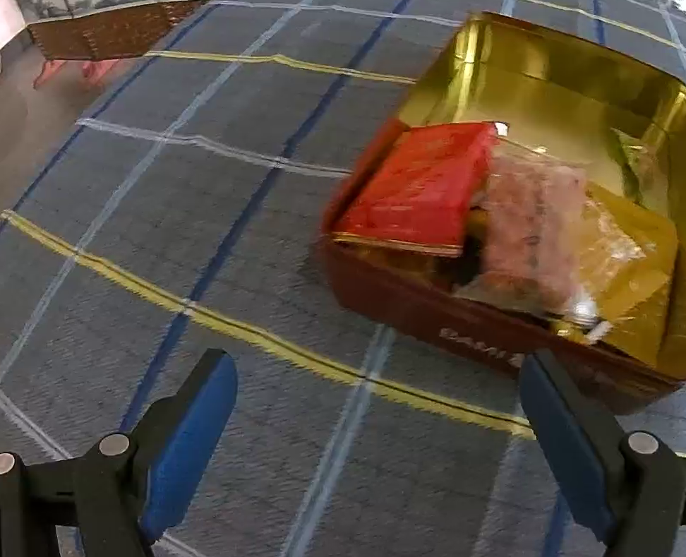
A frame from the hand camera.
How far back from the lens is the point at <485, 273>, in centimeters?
15.2 cm
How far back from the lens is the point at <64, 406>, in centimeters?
20.0 cm
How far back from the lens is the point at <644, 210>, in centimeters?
20.6 cm
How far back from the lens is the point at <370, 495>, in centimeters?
17.0 cm
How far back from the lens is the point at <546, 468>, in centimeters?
16.6 cm
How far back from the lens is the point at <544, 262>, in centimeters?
15.0 cm
